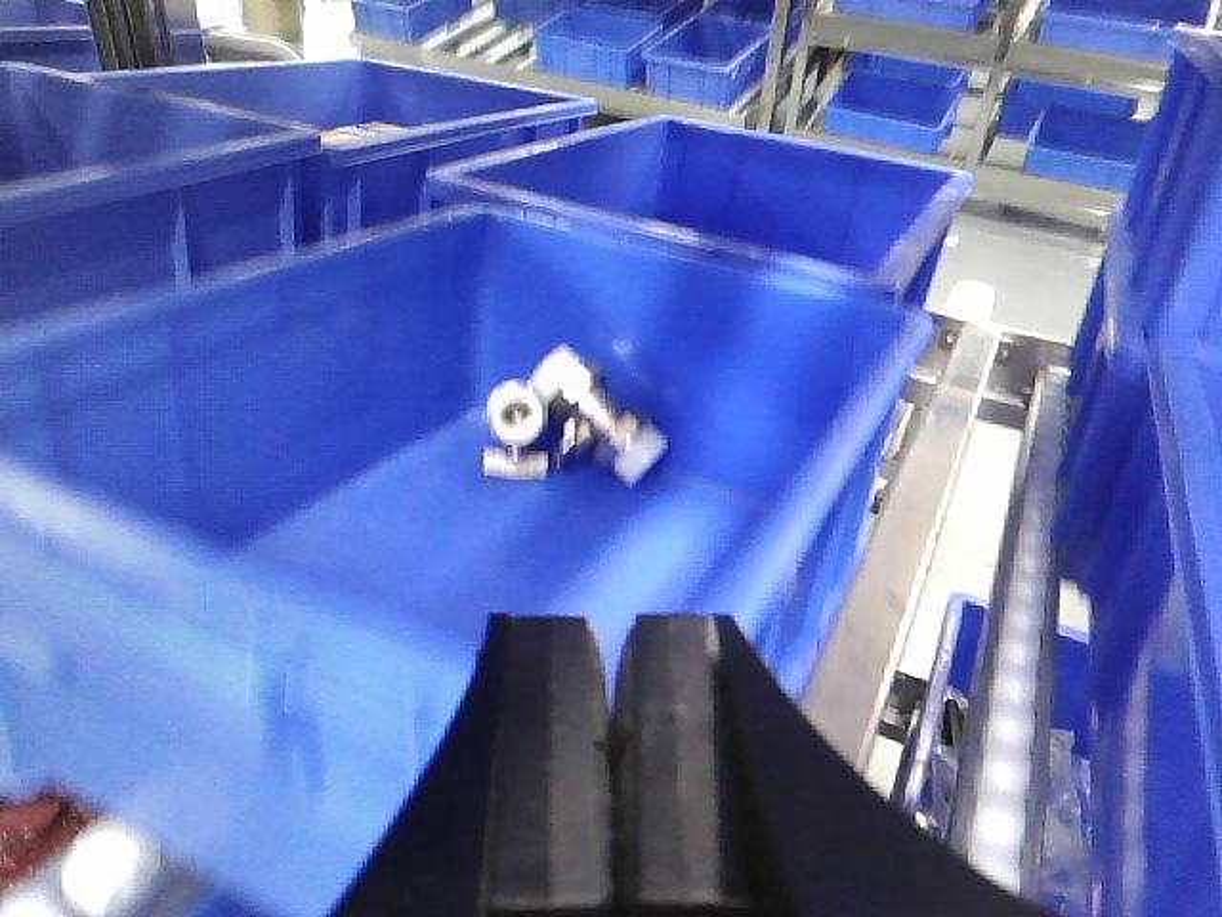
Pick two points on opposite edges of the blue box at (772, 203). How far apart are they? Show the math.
Real size ≈ 34.6 cm
Opposite edges: (515, 151), (942, 238)
Size in pixels = √((942 - 515)² + (238 - 151)²) = 436 px
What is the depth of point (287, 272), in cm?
49.2
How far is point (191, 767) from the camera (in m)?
0.308
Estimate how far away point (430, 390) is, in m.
0.637
